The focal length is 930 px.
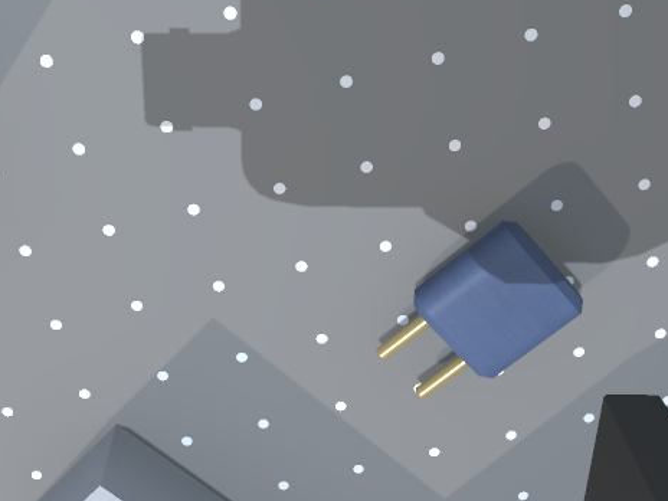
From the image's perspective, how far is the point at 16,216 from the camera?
0.27 metres

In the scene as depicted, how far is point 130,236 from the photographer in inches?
10.65

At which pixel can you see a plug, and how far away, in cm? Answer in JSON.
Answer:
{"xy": [490, 305], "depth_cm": 27.0}

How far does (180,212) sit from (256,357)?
0.176 ft

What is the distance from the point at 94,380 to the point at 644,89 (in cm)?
18.5

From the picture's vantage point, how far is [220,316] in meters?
0.28

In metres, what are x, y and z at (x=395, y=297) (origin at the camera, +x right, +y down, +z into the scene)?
(0.019, 0.014, 0.284)

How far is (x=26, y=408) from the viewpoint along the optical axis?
11.54 inches

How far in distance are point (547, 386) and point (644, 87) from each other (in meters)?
0.10

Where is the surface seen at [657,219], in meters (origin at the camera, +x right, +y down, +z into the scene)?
(0.096, -0.009, 0.278)

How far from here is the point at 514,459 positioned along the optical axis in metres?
0.31

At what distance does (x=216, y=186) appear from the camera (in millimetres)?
266

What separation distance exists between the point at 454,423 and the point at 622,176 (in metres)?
0.10

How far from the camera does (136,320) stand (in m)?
0.28

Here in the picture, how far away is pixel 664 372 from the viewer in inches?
11.82
